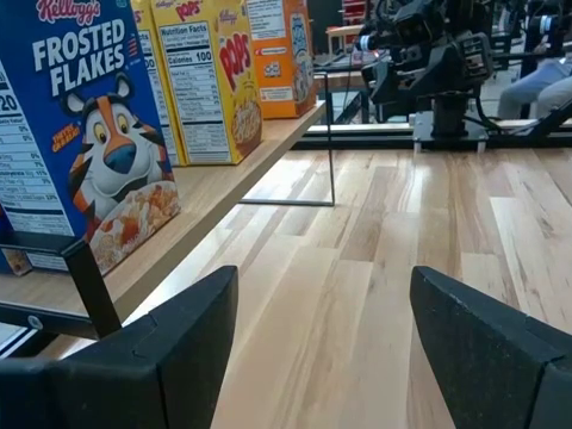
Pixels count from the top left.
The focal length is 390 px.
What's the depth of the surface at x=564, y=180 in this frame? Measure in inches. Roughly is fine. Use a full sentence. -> The camera sees the surface at x=564, y=180 at a depth of 21 inches.
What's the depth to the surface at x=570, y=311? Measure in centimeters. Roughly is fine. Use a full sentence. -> The estimated depth of the surface at x=570, y=311 from the camera is 32 centimeters.
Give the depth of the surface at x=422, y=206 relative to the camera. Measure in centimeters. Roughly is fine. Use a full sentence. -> The surface at x=422, y=206 has a depth from the camera of 51 centimeters.
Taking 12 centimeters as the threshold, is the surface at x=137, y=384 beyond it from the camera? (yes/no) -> no
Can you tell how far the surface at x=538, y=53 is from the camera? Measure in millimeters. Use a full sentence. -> Relative to the camera, the surface at x=538, y=53 sits at a depth of 1527 millimeters.
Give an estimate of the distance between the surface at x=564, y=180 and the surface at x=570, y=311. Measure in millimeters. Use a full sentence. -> The segment joining the surface at x=564, y=180 and the surface at x=570, y=311 has a length of 297 millimeters.
